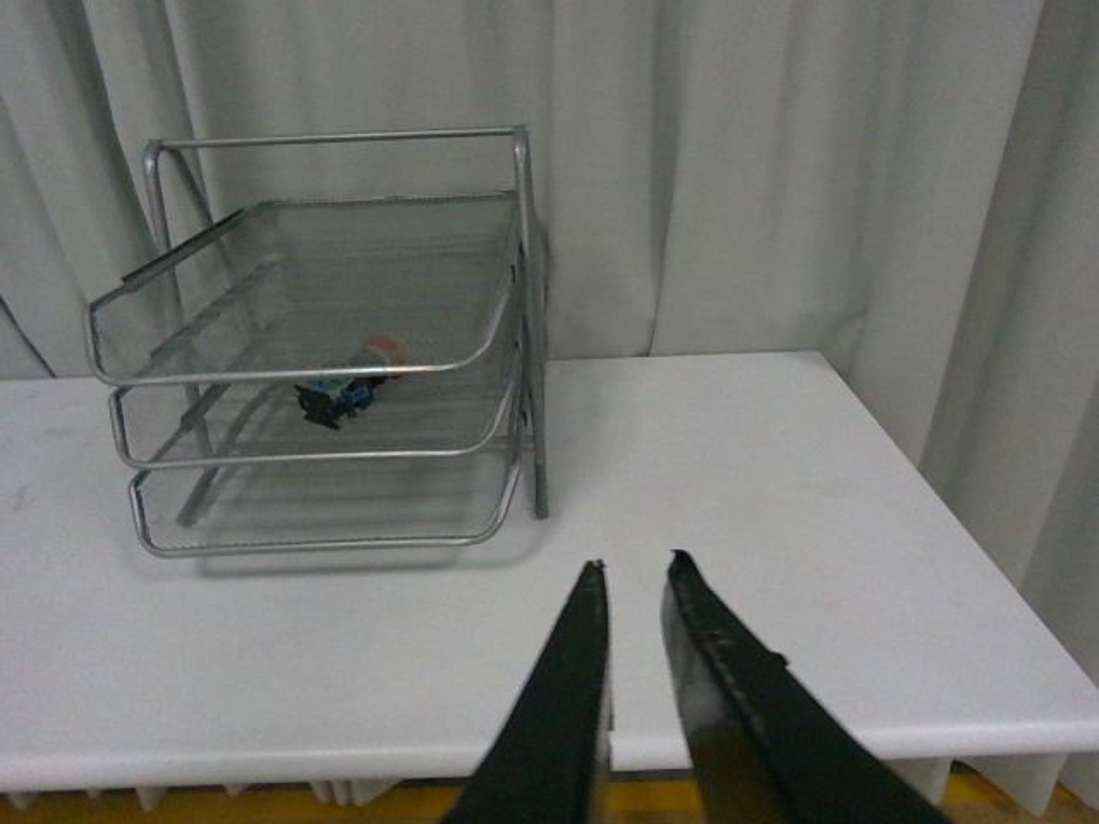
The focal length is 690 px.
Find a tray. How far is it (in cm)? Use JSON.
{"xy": [296, 290], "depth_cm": 69.2}
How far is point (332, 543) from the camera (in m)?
0.452
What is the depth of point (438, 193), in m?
0.634
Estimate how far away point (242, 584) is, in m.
0.483
